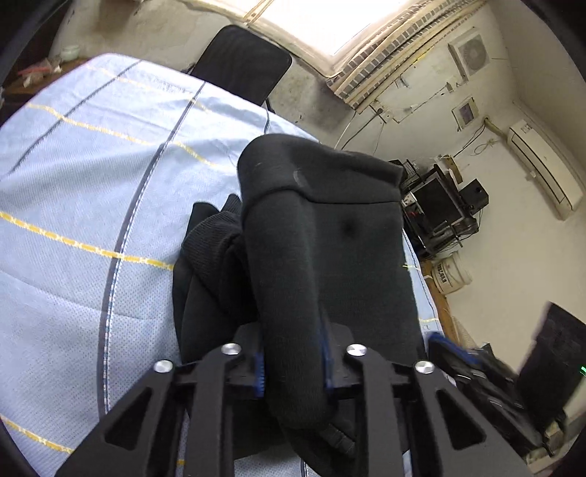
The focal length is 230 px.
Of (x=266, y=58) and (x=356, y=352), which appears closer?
(x=356, y=352)

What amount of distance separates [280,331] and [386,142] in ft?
5.487

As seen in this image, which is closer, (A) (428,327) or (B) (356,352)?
(B) (356,352)

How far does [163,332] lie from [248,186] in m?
0.112

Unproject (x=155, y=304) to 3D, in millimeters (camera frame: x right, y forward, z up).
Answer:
(-98, 135, -39)

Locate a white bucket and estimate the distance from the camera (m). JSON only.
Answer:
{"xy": [452, 273], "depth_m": 1.239}

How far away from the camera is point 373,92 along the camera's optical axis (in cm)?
94.1

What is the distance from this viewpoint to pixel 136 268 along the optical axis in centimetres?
13.7

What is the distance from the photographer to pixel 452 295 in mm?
1332

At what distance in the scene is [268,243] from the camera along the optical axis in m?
0.099

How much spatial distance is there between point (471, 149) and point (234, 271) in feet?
6.888

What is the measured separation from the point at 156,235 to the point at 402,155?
1.767m

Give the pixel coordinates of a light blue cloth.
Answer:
(73, 191)

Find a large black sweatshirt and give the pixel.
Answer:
(329, 228)

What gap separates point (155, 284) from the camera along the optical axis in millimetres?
142

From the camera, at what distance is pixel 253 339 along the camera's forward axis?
0.291 ft

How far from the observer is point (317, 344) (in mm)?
85

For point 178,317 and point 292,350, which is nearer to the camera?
point 292,350

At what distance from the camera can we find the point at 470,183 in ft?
3.998

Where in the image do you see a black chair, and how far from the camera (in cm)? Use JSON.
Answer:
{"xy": [242, 62], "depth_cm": 78.1}

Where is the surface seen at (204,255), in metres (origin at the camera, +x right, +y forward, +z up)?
(-0.060, 0.144, -0.004)

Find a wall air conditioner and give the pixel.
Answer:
[546, 161]
